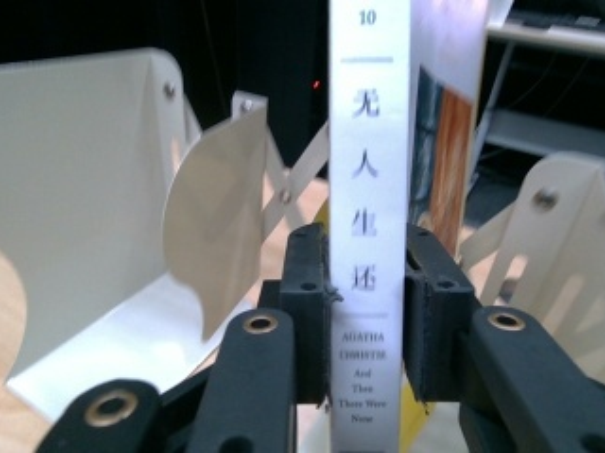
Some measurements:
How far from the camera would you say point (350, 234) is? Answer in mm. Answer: 78
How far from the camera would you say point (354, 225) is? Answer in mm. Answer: 78
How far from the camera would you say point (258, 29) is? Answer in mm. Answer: 1490
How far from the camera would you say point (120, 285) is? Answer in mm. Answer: 302
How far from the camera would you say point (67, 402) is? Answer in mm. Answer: 243
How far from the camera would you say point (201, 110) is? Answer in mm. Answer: 1580
